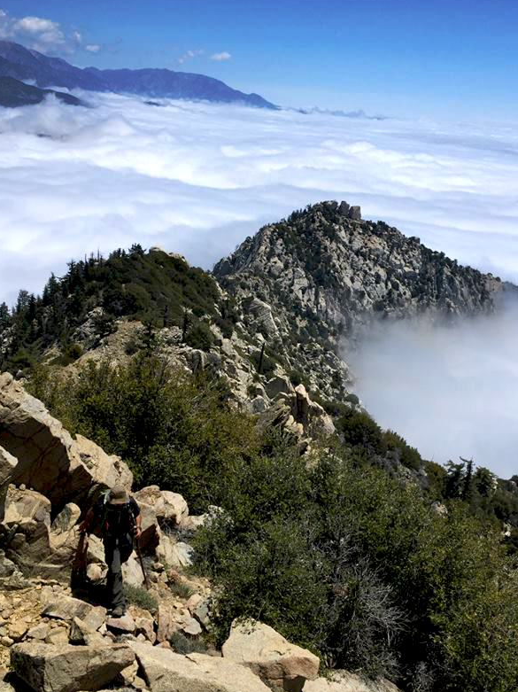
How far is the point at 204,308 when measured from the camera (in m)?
77.9

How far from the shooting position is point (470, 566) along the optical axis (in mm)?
14808

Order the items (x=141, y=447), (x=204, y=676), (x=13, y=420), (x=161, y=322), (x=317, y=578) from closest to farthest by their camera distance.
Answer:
(x=204, y=676) → (x=13, y=420) → (x=317, y=578) → (x=141, y=447) → (x=161, y=322)

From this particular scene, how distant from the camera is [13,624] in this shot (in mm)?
8093

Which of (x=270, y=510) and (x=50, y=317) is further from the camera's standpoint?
(x=50, y=317)

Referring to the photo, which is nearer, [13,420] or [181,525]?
[13,420]

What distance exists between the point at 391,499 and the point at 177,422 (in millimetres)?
9114

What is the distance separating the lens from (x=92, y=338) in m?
58.0

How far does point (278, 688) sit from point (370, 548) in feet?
22.1

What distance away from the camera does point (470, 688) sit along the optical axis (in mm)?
11951

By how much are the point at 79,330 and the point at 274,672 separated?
55.6 m

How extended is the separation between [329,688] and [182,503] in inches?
303

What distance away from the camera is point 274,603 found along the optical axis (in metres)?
12.3

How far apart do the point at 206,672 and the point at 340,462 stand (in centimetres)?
1253

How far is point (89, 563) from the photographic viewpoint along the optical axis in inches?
411

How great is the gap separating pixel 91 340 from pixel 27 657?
5261 cm

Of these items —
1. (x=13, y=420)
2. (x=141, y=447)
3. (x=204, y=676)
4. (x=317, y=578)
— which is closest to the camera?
(x=204, y=676)

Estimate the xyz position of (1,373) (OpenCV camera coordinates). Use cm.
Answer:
(-584, 64, 1258)

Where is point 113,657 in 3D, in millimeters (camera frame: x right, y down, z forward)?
(-1968, 4227, 7265)

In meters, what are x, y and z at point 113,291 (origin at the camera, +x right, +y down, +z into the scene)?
(-17.75, -6.60, 68.20)

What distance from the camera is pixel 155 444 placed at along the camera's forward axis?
68.9 feet

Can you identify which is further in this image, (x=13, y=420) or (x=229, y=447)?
(x=229, y=447)

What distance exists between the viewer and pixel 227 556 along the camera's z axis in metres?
14.2
